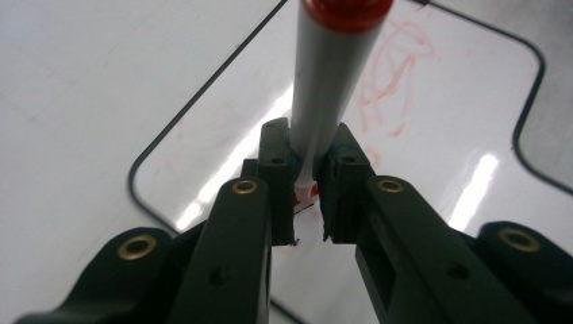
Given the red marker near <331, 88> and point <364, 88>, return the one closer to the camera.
the red marker near <331, 88>
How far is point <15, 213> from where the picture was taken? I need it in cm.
14.7 centimetres
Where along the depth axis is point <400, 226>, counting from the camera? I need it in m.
0.062 metres
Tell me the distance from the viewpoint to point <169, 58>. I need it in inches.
7.2 inches
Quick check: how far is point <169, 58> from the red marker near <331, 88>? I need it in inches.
6.1 inches
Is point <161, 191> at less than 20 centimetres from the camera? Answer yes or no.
yes
